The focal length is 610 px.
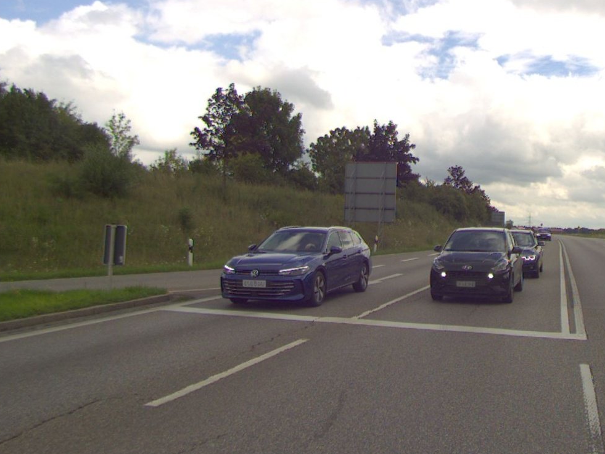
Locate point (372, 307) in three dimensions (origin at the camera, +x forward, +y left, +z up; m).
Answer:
(10.50, -1.23, -1.35)

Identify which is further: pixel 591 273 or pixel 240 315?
pixel 591 273

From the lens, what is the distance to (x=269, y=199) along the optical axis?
122 feet

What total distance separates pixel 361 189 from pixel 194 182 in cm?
1193

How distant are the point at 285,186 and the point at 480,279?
3158 cm

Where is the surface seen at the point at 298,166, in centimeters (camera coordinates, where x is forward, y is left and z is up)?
(5141, 25, 489)

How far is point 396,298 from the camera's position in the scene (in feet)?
38.8

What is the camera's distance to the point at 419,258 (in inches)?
952

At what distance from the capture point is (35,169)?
29485 millimetres

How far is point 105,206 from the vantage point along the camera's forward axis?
27.7 m

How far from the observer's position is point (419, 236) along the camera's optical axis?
48.9 meters

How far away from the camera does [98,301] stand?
36.3ft

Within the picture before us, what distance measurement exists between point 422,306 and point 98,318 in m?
5.32

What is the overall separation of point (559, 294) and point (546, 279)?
134 inches

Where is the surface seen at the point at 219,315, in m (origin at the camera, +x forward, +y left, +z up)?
(9.87, 1.26, -1.33)

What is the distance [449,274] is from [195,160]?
114 feet

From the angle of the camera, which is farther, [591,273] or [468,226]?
[468,226]

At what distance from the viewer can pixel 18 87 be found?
37.6 metres

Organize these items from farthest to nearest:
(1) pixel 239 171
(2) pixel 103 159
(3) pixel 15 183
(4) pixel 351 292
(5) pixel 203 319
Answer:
(1) pixel 239 171, (2) pixel 103 159, (3) pixel 15 183, (4) pixel 351 292, (5) pixel 203 319

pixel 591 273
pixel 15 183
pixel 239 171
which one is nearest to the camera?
pixel 591 273

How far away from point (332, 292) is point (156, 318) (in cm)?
438

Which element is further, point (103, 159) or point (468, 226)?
point (468, 226)

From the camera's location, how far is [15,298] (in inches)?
405
